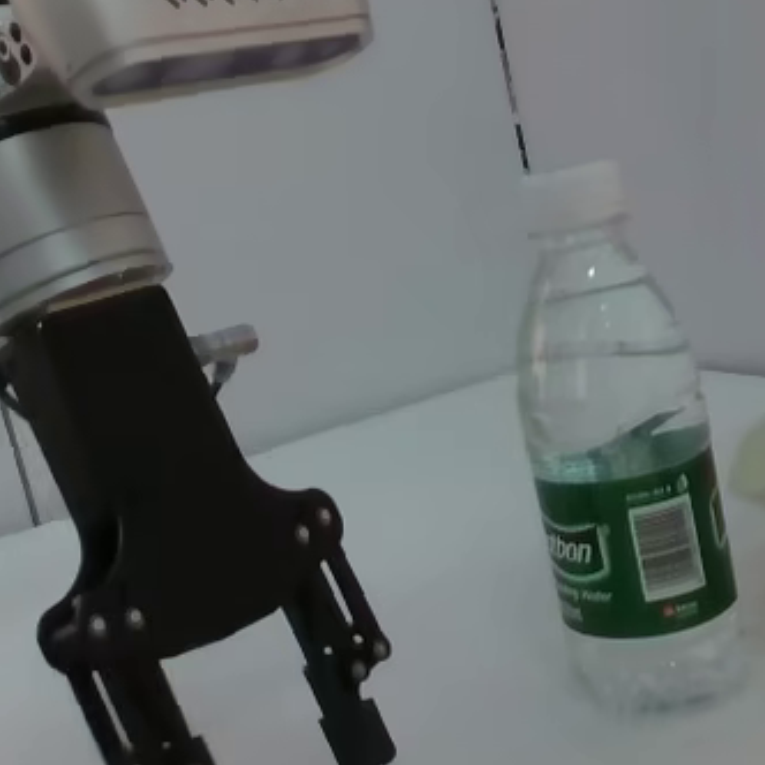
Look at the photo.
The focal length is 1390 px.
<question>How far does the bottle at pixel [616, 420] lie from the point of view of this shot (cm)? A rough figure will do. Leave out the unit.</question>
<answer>44</answer>
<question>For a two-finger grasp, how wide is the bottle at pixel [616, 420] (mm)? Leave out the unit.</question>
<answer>57</answer>
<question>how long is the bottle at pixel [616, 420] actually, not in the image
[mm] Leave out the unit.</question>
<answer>174</answer>
